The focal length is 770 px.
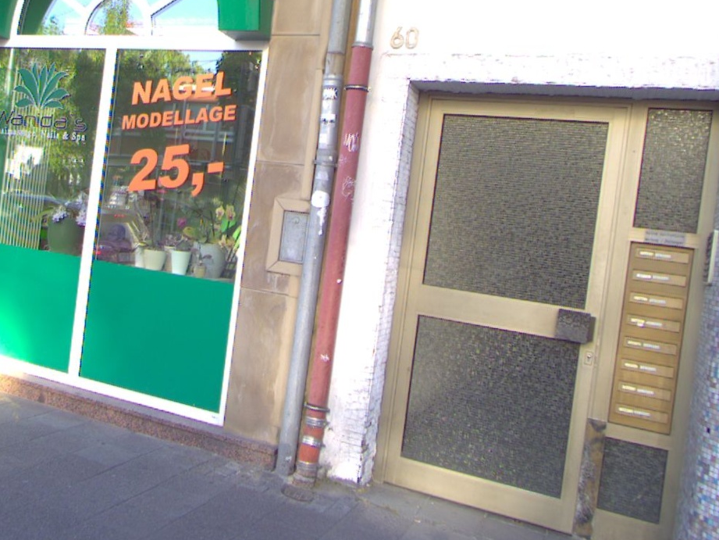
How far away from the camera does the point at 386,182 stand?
14.4ft

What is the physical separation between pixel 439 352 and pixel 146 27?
268cm

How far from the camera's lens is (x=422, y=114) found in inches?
180

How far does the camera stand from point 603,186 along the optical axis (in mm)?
4270

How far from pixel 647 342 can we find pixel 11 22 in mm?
4438

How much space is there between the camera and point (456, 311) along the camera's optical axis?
4514mm

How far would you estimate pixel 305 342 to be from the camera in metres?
4.34

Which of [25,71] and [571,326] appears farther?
[25,71]

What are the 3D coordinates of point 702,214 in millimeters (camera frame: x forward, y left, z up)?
(4087, -1613, 265)

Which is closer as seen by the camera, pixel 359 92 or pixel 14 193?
pixel 359 92

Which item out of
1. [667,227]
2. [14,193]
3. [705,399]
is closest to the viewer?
[705,399]

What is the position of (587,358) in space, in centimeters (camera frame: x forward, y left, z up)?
(433, -115, -43)

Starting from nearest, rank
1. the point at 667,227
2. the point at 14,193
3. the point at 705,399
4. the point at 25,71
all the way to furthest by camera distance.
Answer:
the point at 705,399 → the point at 667,227 → the point at 25,71 → the point at 14,193

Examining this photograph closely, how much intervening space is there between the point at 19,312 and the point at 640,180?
3.93m

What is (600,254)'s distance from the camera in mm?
4281

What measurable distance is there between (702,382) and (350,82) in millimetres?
2246

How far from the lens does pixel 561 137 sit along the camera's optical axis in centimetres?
438

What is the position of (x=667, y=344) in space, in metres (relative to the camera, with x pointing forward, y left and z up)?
(4.25, -1.50, -0.35)

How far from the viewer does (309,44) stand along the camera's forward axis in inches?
173

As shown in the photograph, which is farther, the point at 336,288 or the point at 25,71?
the point at 25,71

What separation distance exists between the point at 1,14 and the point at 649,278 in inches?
172

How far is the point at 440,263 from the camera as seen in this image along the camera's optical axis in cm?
453

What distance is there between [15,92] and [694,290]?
4546 mm
